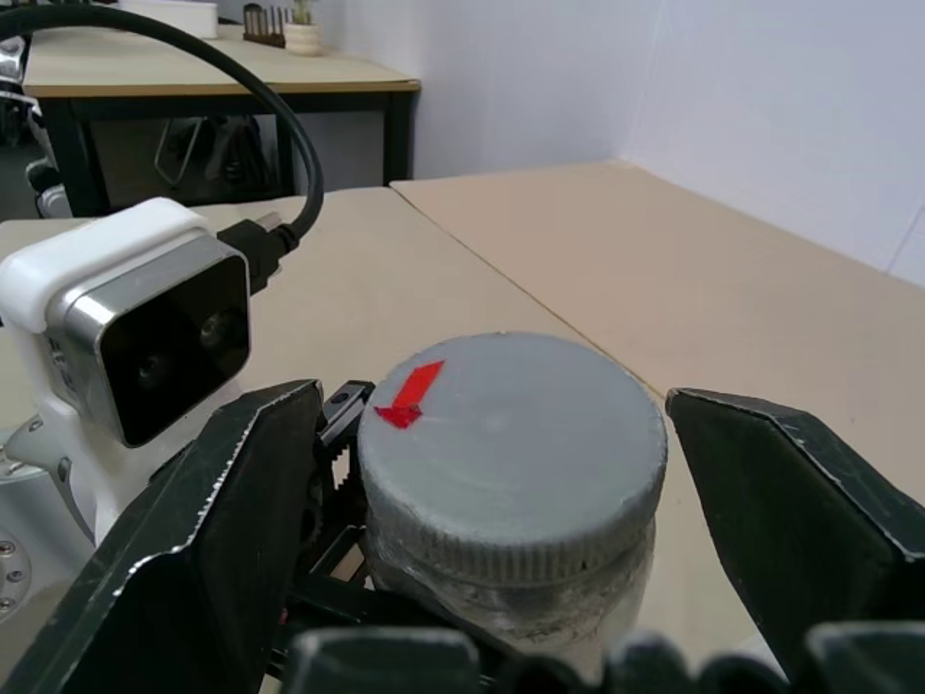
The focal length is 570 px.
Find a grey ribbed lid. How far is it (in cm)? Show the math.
Location: (525, 476)
Edge pixels: (360, 459), (665, 459)
Size in pixels = 665 - 360 = 305 px
Real size: about 4.4 cm
Depth = focal length * real size / size in pixels = 570 * 4.4 / 305 = 8.2 cm
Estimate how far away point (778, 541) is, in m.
0.072
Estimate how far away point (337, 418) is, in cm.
16.4
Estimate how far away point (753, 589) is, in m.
0.078
